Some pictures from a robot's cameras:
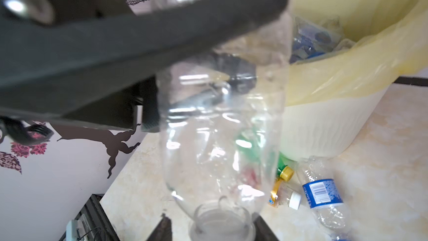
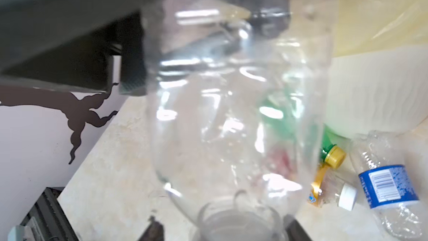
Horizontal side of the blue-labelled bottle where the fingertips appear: left
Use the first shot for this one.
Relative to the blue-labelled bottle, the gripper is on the left.
